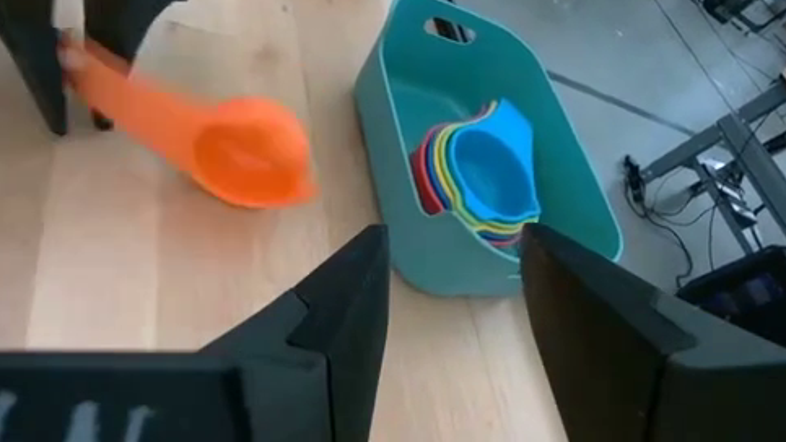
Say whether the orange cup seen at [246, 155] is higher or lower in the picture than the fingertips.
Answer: higher
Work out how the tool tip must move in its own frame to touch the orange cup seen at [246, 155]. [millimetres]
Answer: left by 80, down by 26, forward by 122
